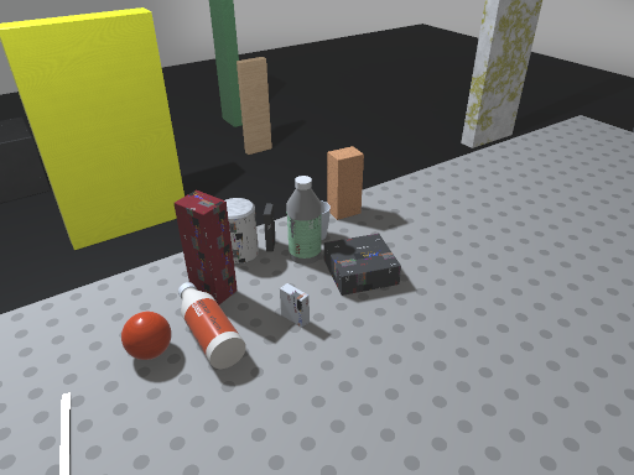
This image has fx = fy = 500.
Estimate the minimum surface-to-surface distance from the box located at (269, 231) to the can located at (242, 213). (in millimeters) 15 mm.
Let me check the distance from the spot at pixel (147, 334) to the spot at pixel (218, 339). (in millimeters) 104 mm.
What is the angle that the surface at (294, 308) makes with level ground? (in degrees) 90 deg.
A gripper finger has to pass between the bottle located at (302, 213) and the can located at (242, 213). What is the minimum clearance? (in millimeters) 61 mm.
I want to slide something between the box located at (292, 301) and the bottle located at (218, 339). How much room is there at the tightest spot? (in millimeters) 91 mm.
